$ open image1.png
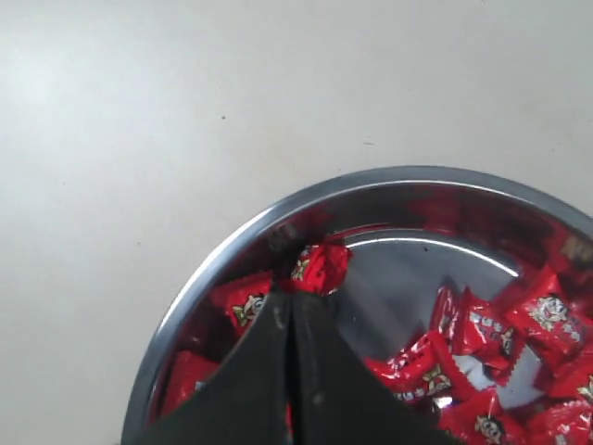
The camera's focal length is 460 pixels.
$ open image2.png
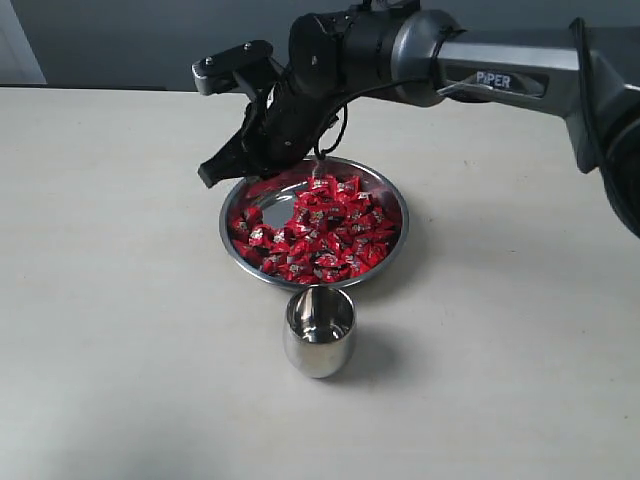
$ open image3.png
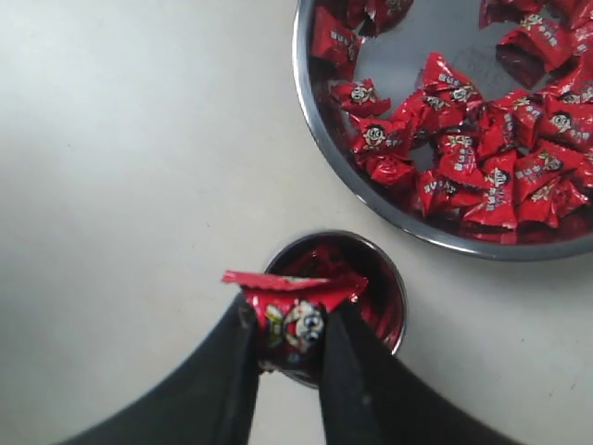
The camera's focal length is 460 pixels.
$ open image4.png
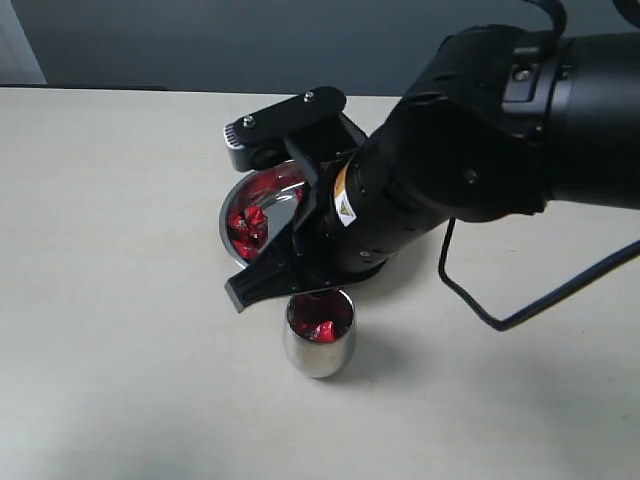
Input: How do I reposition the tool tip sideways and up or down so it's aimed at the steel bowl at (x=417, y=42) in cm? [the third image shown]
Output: right: 8.1 cm and up: 6.6 cm
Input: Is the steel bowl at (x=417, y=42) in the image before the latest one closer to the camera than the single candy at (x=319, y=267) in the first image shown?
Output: no
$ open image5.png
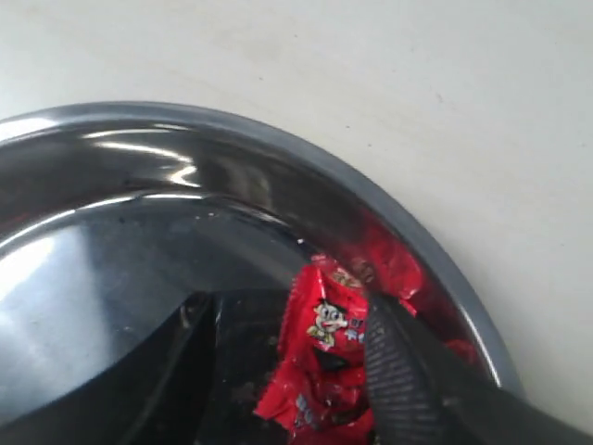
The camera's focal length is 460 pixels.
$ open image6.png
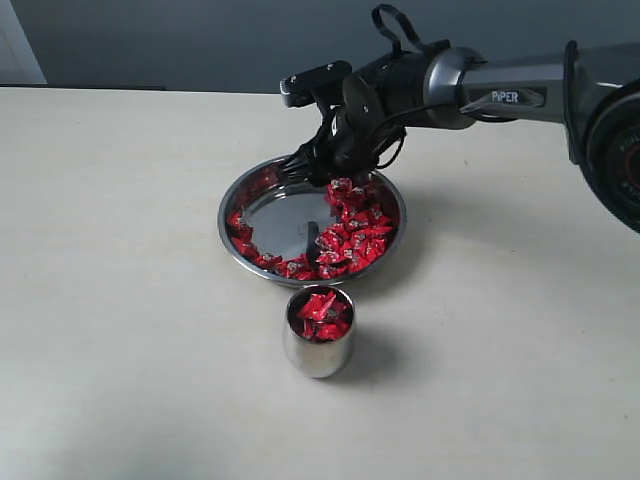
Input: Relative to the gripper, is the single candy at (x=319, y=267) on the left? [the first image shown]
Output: no
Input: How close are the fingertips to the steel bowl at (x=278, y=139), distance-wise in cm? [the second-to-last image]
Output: approx. 5.5 cm
